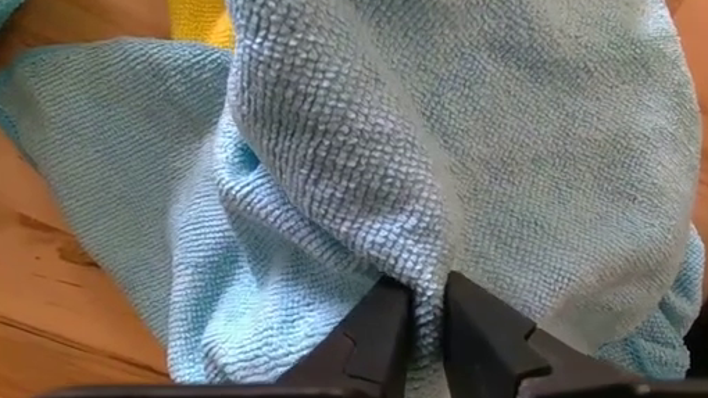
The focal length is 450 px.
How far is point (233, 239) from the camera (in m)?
0.15
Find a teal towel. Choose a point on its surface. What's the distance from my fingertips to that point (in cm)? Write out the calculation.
Where the fingertips would meet: at (429, 289), depth ≈ 10.9 cm
Teal towel: at (489, 128), depth ≈ 12.4 cm
Forward = object depth - fingertip depth = 12.4 - 10.9 = 1.5 cm
Right of the fingertips ≈ 1.8 cm
Down from the fingertips ≈ -4.2 cm
Total distance = √(forward² + right² + down²) = √(1.5² + 1.8² + (-4.2)²) = 4.8 cm
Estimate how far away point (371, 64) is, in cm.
10.2
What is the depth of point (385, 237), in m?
0.10
